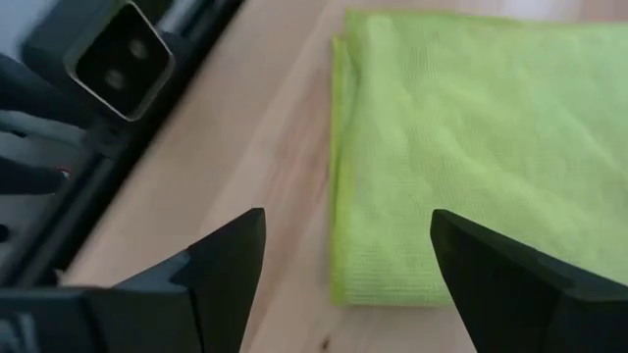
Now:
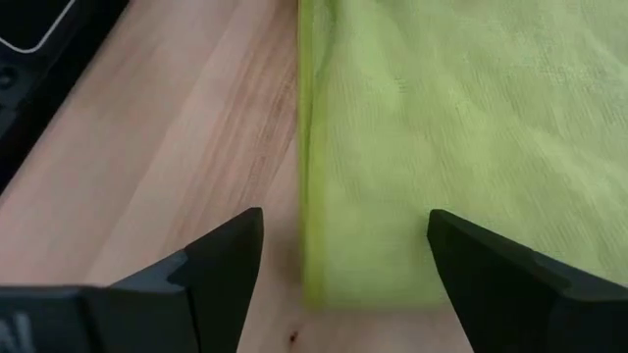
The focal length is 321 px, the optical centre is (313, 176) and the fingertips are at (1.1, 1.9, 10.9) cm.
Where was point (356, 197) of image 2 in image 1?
[373, 221]
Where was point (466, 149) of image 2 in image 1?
[458, 187]
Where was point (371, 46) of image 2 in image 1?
[387, 108]
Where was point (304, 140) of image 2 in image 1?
[334, 176]
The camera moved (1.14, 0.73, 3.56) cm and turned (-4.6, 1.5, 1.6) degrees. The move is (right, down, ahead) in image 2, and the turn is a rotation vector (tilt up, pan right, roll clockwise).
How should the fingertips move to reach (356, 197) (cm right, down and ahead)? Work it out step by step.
Same point in image 1: (373, 221)
Lens distortion: small
With the camera's turn undone = (373, 221) rotated by (4.6, -1.5, -1.6) degrees = (365, 193)
Parallax in x = 365 - 356 = 9 px, too small to triangulate
Estimated depth ≈ 12.1 cm
Right of the camera = (x - centre x) · depth / focal length = (356 - 313) · 12.1 / 321 = 1.6 cm
Down from the camera = (y - centre y) · depth / focal length = (197 - 176) · 12.1 / 321 = 0.8 cm
From the fingertips = (right, down, depth) - fingertips = (1.6, 0.8, 12.1) - (1.1, 1.9, 10.9) = (0.5, -1.1, 1.2) cm
Would closing now pinch that exact spot? maybe
